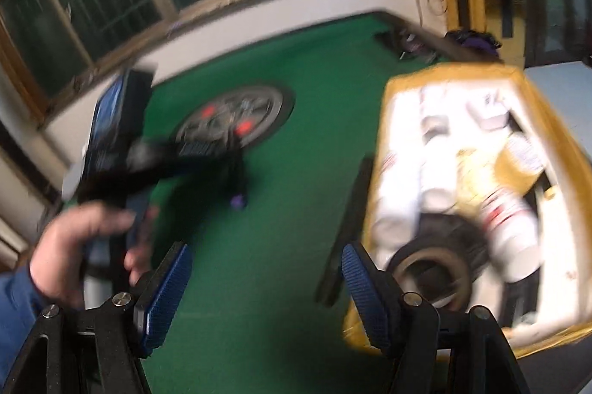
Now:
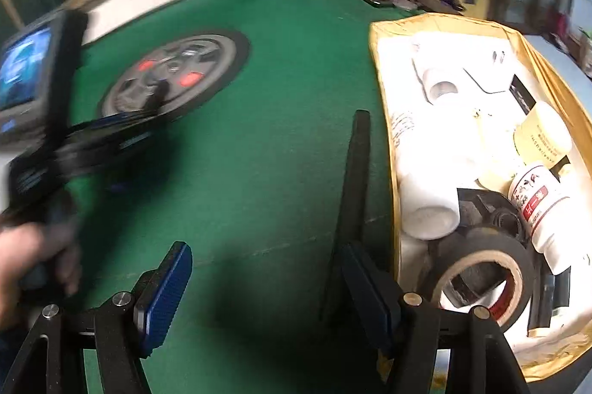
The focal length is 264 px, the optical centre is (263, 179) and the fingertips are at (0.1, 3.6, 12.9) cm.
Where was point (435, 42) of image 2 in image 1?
[439, 91]
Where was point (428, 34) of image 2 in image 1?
[434, 85]
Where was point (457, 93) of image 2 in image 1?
[448, 135]
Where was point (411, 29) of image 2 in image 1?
[421, 81]
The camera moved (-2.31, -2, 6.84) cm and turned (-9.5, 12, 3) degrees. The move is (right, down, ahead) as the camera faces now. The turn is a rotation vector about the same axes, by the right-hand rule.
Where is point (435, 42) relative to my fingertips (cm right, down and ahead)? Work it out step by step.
In image 1: (439, 91)
Lens distortion: too large to triangulate
Depth by eye ~ 18.7 cm
Right of the camera ~ 16.4 cm
Down from the camera ~ -13.1 cm
Offset = (right, down, depth) - fingertips = (16.4, -13.1, 18.7) - (0.1, 3.6, 12.9) = (16.3, -16.7, 5.8) cm
Is that point where the fingertips would close? no
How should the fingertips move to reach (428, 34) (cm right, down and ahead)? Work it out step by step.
In image 1: (434, 85)
Lens distortion: too large to triangulate
Depth by eye ~ 19.7 cm
Right of the camera ~ 16.5 cm
Down from the camera ~ -14.6 cm
Offset = (right, down, depth) - fingertips = (16.5, -14.6, 19.7) - (0.1, 3.6, 12.9) = (16.4, -18.2, 6.8) cm
Is that point where the fingertips would close? no
